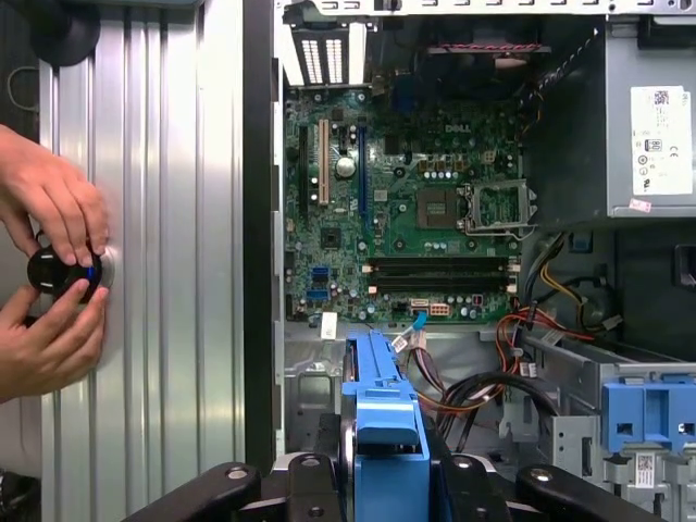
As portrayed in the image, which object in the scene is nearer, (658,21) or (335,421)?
(335,421)

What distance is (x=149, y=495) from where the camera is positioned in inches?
18.55

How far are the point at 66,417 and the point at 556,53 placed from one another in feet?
2.01

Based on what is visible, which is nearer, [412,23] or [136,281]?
[412,23]

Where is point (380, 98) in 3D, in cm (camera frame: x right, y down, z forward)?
(3.4, -17.6, 44.8)

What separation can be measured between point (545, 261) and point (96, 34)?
1.758 ft

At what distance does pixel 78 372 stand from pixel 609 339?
1.830ft

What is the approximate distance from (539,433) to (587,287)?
0.16m

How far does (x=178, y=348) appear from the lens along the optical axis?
47.1 centimetres

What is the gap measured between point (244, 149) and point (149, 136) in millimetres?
239

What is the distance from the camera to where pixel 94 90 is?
1.537 ft

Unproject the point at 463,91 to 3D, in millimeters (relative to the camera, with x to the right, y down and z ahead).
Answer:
(104, -157, 383)

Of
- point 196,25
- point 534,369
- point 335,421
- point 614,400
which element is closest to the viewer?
point 335,421

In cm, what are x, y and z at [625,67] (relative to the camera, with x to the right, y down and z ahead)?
(20.0, -14.3, 30.6)

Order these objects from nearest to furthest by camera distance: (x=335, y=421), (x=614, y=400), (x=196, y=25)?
(x=335, y=421), (x=614, y=400), (x=196, y=25)

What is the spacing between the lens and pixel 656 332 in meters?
0.39

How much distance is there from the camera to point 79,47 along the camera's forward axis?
1.515 ft

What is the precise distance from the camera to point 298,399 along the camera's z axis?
18.28 inches

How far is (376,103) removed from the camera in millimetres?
449

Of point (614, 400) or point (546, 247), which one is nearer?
point (614, 400)

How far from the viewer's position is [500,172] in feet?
1.46

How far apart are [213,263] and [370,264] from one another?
17.2 cm

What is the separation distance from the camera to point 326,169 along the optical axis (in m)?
0.44
